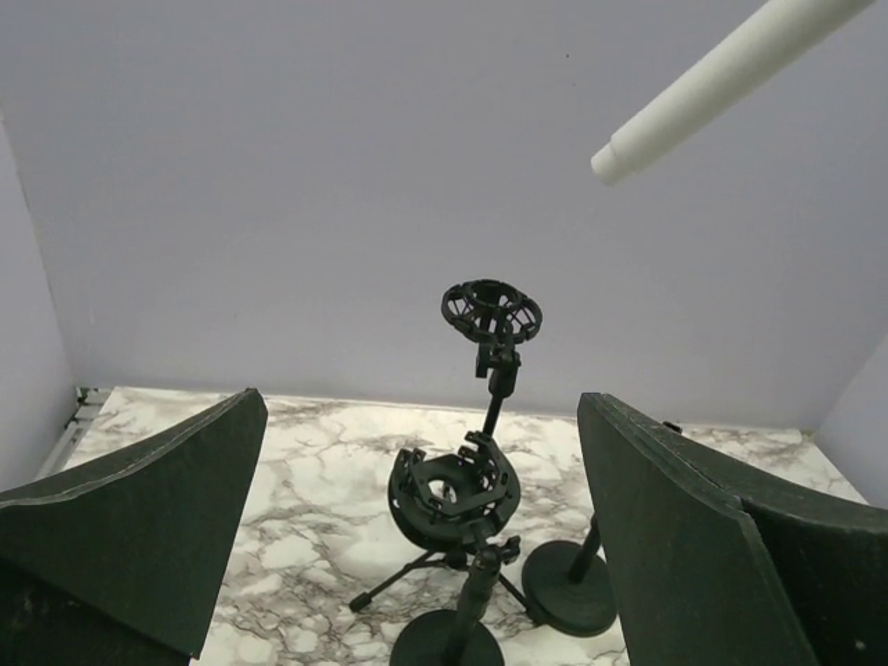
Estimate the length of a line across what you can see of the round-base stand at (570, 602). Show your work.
Physical span ≈ 10.3 cm
Edges: (556, 542), (579, 636)
Apparent span = √((579 - 556)² + (636 - 542)²) = 97 px
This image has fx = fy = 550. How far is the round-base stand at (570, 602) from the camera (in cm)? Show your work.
Depth = focal length × physical span / apparent span = 550 × 10.3 / 97 = 58.4 cm
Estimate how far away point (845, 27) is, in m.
0.590
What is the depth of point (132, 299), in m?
0.682
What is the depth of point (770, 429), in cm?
93.5
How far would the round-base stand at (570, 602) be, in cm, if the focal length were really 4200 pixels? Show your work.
Depth = focal length × physical span / apparent span = 4200 × 10.3 / 97 = 446.0 cm
